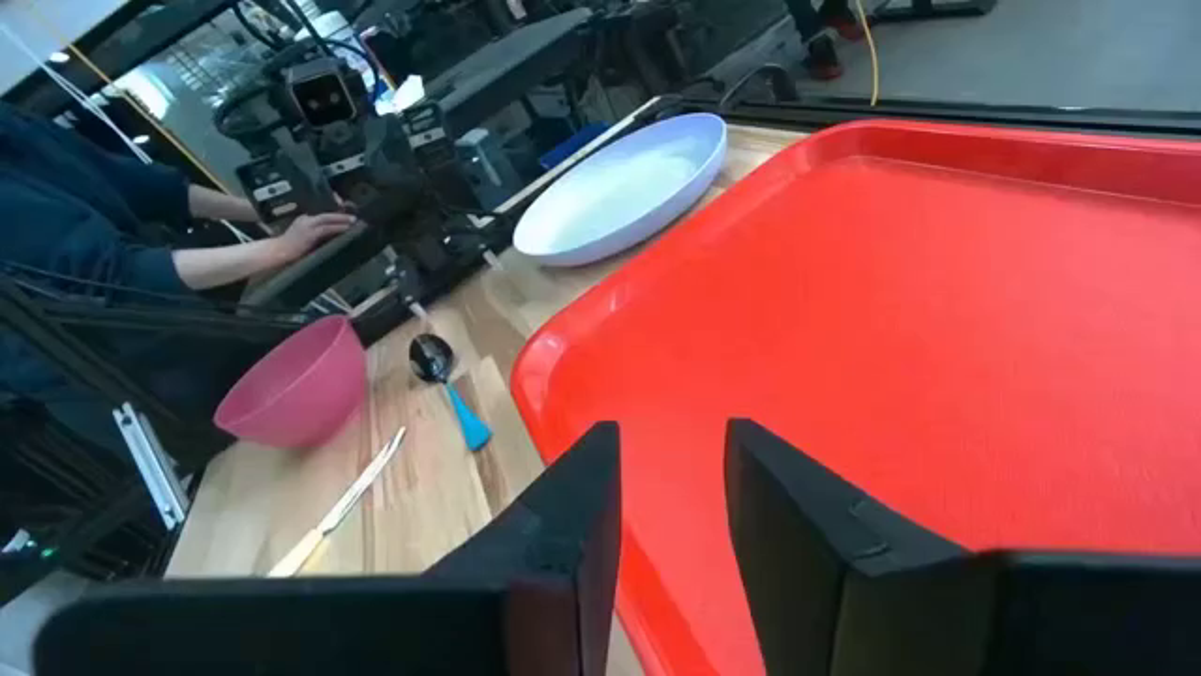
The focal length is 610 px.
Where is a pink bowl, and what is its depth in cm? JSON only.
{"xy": [289, 402], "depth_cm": 53.3}
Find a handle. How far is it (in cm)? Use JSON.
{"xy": [477, 432], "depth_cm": 45.8}
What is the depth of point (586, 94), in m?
3.448
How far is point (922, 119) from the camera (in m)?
0.469
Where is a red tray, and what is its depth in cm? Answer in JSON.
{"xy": [924, 301], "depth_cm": 33.4}
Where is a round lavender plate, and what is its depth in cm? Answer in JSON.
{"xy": [623, 194], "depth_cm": 68.7}
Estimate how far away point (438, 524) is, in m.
0.401
